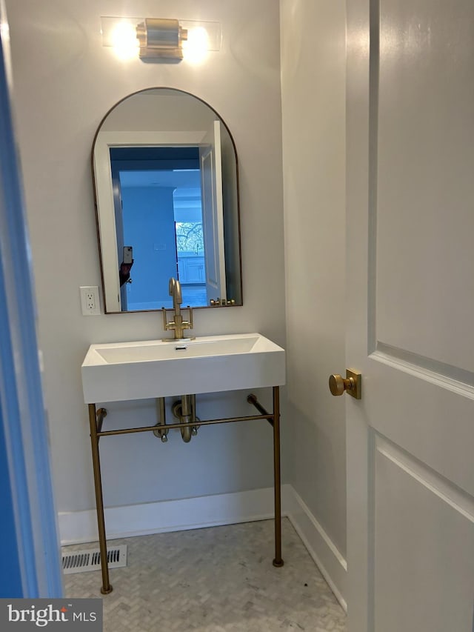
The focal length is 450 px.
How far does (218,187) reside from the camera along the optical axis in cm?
188

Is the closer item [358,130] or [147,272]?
[358,130]

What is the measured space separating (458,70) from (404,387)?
0.54m

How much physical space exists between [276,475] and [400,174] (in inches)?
50.7

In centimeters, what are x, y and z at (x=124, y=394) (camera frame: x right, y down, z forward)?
(-39, 27, 156)

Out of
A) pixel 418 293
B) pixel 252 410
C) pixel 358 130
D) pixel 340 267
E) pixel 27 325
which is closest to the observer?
pixel 27 325

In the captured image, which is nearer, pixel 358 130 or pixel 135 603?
pixel 358 130

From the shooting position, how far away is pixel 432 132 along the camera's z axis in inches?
29.0

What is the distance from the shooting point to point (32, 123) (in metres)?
1.73

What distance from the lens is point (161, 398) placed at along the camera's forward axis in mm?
1888

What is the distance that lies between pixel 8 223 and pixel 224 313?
1561mm

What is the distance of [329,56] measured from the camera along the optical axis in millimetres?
1409

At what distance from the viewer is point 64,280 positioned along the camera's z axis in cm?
183

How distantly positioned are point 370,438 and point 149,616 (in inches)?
43.4

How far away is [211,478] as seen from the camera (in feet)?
6.75

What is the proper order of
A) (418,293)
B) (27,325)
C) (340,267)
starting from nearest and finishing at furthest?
(27,325), (418,293), (340,267)

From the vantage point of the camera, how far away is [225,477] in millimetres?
2070

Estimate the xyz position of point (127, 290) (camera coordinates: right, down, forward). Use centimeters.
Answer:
(-46, -11, 187)

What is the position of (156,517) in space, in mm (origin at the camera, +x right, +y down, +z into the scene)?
(-362, 908, 2018)

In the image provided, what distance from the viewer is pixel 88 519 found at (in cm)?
196

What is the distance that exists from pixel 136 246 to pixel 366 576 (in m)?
1.39

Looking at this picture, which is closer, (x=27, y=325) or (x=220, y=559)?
(x=27, y=325)

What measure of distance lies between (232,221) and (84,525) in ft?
4.84
